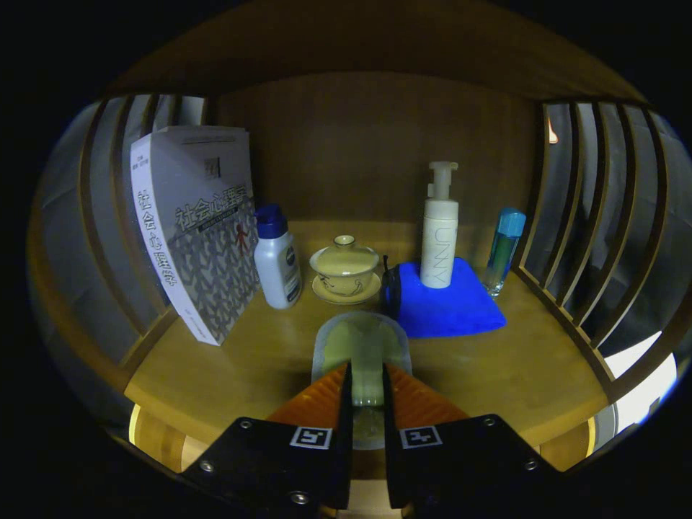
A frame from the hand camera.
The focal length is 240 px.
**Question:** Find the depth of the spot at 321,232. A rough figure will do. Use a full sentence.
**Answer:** The camera sees the spot at 321,232 at a depth of 36 centimeters.

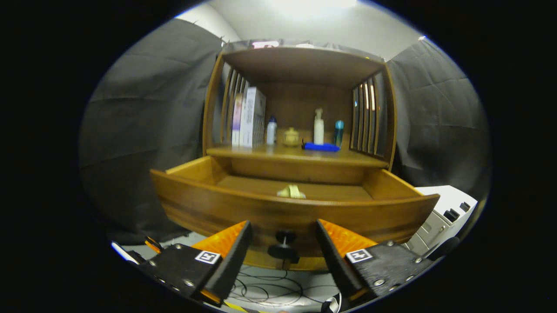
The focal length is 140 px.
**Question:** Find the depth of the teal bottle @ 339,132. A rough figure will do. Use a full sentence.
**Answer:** The camera sees the teal bottle @ 339,132 at a depth of 57 centimeters.

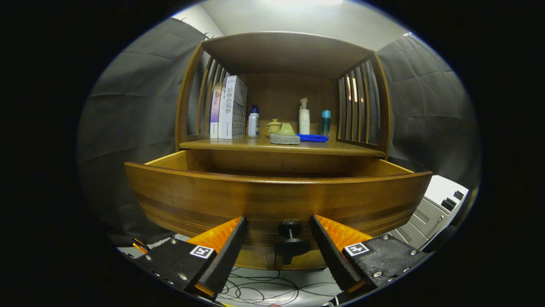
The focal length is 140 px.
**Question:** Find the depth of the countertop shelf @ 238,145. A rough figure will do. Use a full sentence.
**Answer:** The camera sees the countertop shelf @ 238,145 at a depth of 30 centimeters.

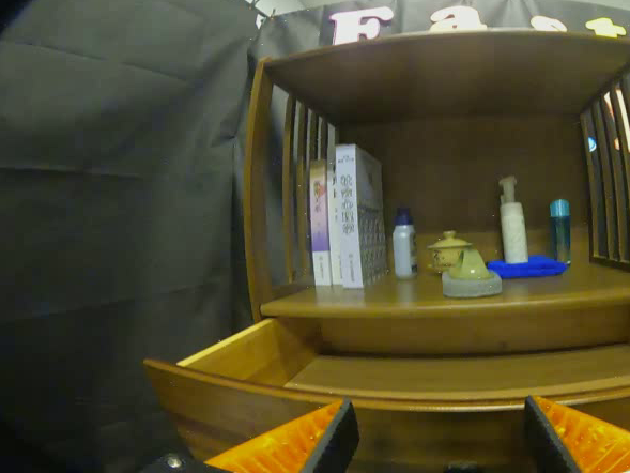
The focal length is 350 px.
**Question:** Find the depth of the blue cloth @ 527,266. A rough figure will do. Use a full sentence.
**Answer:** The camera sees the blue cloth @ 527,266 at a depth of 48 centimeters.

